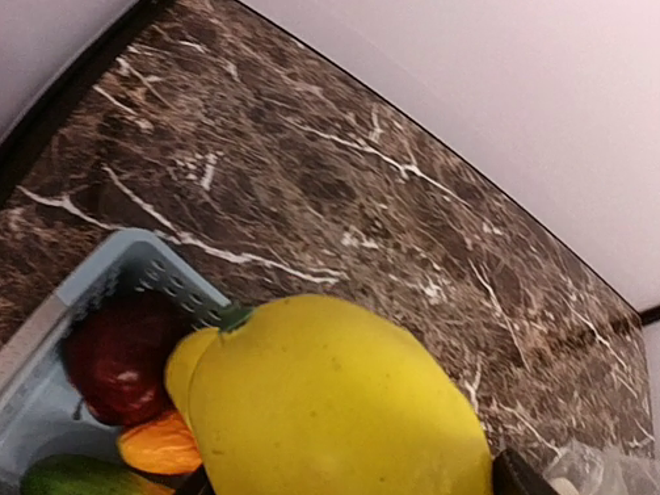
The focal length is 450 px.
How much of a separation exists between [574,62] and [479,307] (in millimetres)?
344

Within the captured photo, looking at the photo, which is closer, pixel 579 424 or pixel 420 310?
pixel 420 310

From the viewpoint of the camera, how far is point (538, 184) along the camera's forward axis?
0.68 metres

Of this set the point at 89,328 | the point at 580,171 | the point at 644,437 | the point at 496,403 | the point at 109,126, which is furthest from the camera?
the point at 644,437

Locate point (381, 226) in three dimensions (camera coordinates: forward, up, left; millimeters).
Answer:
(475, 22, -54)

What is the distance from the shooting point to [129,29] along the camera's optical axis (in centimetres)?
40.4

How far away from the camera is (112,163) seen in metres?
0.33

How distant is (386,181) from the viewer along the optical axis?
1.670ft

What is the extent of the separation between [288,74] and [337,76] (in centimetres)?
7.8

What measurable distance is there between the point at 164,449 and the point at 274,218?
228 millimetres

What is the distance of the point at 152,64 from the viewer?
385 mm

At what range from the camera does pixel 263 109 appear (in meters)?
0.44

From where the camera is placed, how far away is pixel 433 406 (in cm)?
7.6

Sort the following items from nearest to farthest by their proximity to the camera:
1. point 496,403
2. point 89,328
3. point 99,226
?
point 89,328 < point 99,226 < point 496,403

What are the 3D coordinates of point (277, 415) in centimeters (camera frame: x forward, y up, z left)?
(7.0, -2.7, 0.9)

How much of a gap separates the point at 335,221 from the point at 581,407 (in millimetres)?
479

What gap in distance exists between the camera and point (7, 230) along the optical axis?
262 millimetres

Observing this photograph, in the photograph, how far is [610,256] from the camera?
0.78 m

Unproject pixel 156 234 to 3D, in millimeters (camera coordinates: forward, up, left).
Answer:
(331, 10, 134)

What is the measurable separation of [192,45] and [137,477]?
39.7 centimetres

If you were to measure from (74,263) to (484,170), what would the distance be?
0.60 m

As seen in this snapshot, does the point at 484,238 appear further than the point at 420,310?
Yes

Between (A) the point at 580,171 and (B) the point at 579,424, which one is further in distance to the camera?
(A) the point at 580,171
